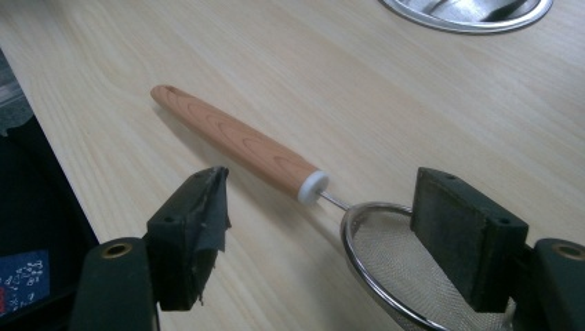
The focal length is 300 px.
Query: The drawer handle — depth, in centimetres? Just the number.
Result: No drawer handle in view.
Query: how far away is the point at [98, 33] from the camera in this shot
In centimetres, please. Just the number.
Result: 23.1
